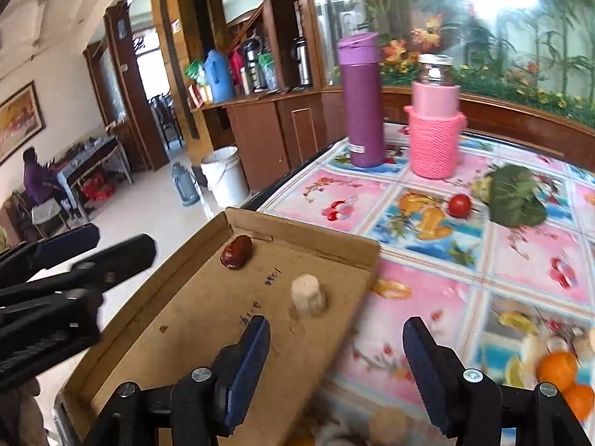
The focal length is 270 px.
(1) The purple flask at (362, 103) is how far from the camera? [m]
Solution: Looks like 0.372 metres.
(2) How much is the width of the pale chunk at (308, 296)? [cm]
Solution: roughly 2.8 centimetres
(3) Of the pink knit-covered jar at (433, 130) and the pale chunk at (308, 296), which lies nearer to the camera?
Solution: the pale chunk
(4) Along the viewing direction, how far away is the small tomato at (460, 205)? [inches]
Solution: Its depth is about 11.9 inches.
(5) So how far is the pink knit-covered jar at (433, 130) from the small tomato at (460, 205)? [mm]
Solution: Around 117 millimetres.
